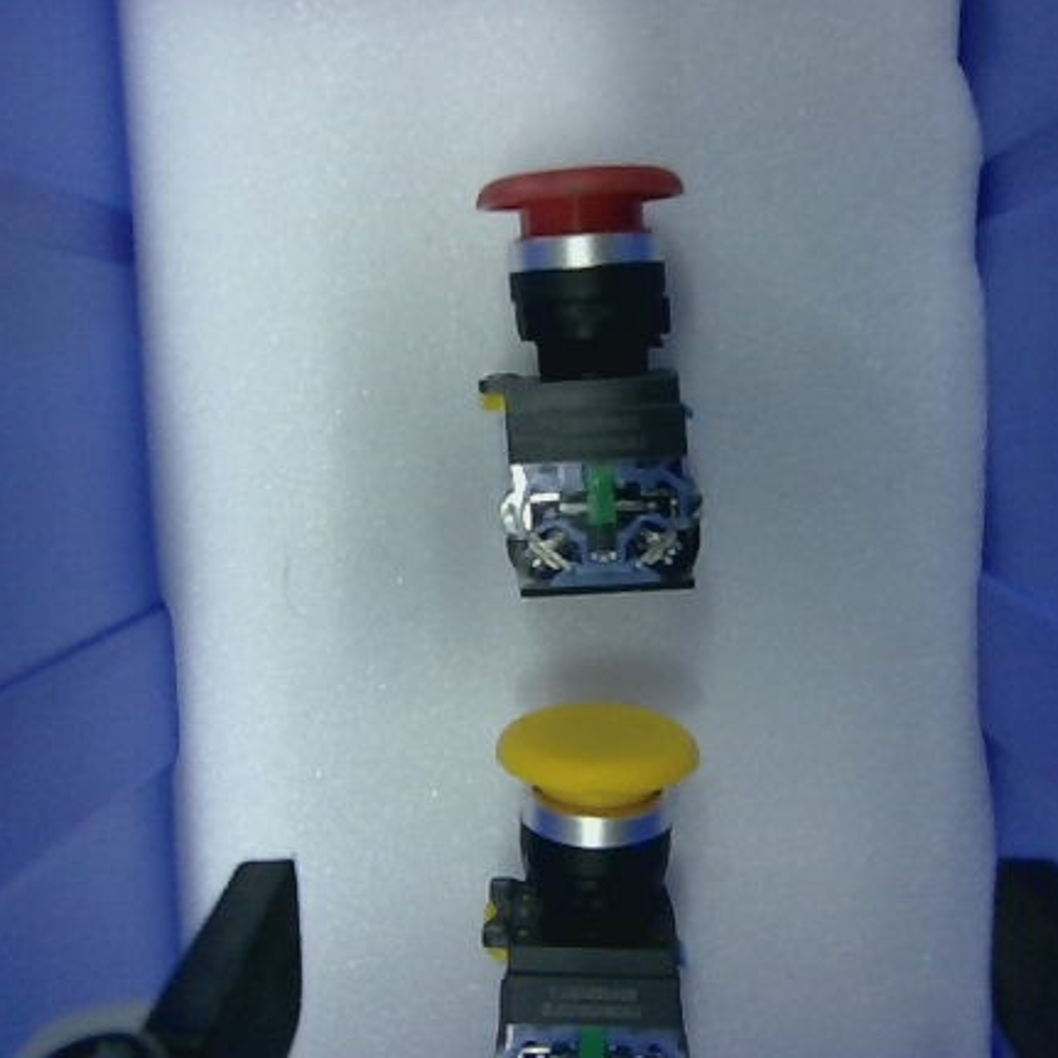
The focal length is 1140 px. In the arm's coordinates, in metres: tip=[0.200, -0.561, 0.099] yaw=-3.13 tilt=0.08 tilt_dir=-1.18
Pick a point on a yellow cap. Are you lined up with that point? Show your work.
Yellow cap: pixel (597, 757)
Going straight down, the gripper lands at: (646, 774)
Gap right in the image ≈ -0.009 m
Gap up in the image ≈ 0.002 m
Image right, in the arm's axes = (cos(yaw), sin(yaw)) = (cos(-3.13), sin(-3.13)) = (-1.000, -0.012)
Image up, in the arm's axes = (-sin(yaw), cos(yaw)) = (0.012, -1.000)
Move = gap right * image right + gap up * image up = -0.009 * (-1.000, -0.012) + 0.002 * (0.012, -1.000) = (0.009, -0.002) m
Goal = tip + move = (0.200, -0.561) + (0.009, -0.002) = (0.209, -0.563) m
Length of the move = sqrt(0.009^2 + (-0.002)^2) = 0.009 m
Lined up (within 0.02 m)? 0.009 < 0.02, so yes
